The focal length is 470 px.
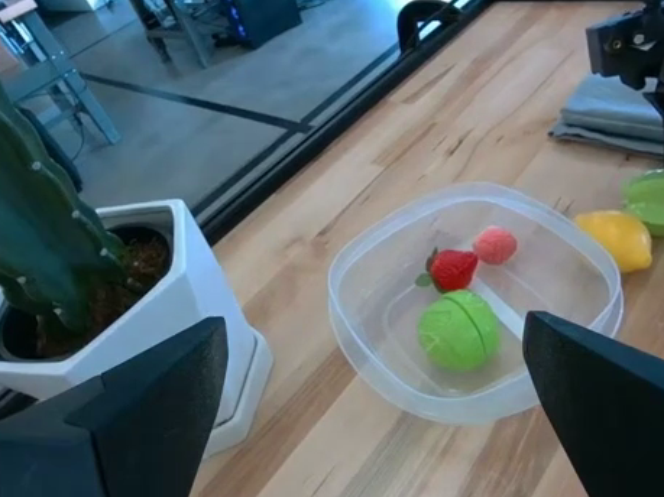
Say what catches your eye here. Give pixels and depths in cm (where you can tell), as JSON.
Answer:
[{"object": "lemon", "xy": [615, 237], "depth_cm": 32.4}, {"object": "clear round tupperware", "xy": [389, 309]}]

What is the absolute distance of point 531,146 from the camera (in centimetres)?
46.4

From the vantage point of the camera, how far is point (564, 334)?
91 mm

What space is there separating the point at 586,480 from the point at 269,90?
316.3 cm

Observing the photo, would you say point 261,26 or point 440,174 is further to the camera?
point 261,26

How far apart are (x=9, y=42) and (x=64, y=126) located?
69.5 cm

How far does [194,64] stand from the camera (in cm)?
377.5

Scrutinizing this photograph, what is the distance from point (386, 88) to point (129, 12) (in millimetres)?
5633

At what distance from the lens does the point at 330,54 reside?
10.388 ft

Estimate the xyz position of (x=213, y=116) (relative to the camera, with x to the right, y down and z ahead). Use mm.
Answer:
(-753, -839, 2971)

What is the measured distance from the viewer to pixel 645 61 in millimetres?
288

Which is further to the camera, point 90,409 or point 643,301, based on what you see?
point 643,301

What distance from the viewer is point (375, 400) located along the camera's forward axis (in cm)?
32.1

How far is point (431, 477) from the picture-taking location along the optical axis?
276mm

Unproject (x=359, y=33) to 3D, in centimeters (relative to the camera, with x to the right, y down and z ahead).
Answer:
(19.3, -151.0, 329.7)

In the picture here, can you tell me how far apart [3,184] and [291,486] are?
235 mm

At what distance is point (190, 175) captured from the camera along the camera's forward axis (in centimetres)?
252.5

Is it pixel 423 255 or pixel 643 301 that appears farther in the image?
pixel 423 255
